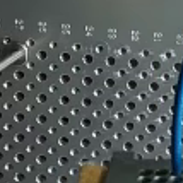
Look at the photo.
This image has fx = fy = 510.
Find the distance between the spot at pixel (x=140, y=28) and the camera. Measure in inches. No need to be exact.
18 inches
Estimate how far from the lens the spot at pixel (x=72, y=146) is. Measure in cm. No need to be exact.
49 centimetres
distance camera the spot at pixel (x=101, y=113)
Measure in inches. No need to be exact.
19 inches
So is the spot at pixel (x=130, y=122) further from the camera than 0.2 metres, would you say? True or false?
true
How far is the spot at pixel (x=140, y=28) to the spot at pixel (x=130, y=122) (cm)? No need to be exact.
9 centimetres
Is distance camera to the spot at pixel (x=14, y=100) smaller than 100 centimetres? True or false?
true
